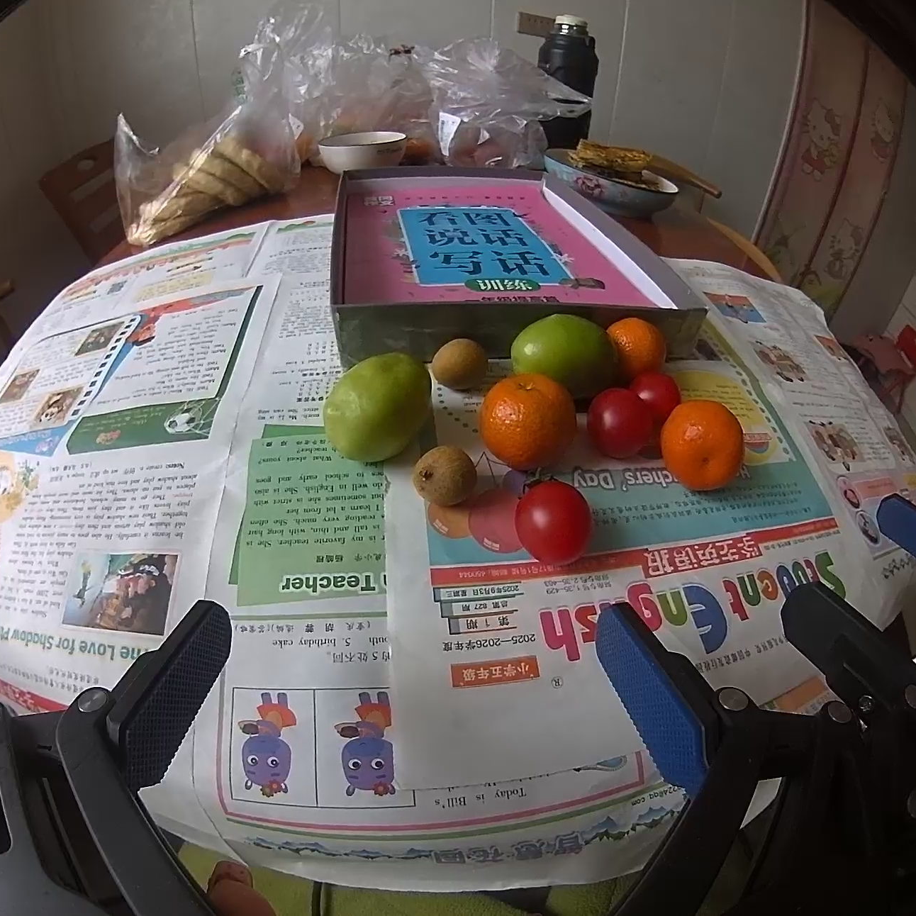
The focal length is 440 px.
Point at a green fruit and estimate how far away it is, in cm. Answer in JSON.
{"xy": [377, 405], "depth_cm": 16.6}
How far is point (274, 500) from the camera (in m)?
0.179
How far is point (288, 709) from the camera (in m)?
0.127
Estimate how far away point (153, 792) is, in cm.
10.3
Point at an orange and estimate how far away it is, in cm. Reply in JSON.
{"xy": [527, 418], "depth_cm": 16.5}
